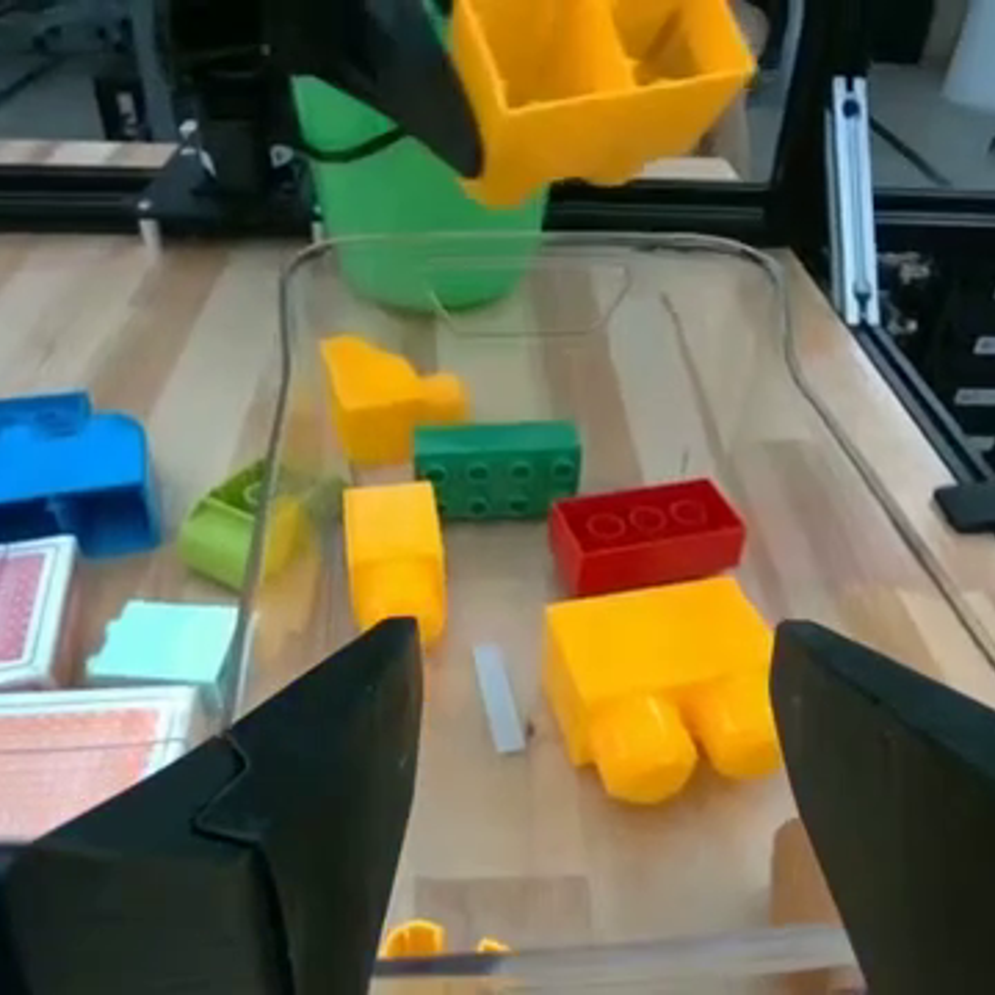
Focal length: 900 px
To focus on the red brick seen at (645,529) instead of the yellow brick seen at (590,84), should a photographer set the lens nearer or farther? farther
Going straight to the red brick seen at (645,529) from the green brick seen at (493,462), does the wrist move toward the image's left or right side? right
If a finger tracing straight across the picture must touch the red brick seen at (645,529) before the green brick seen at (493,462), does it start from the right or left? right
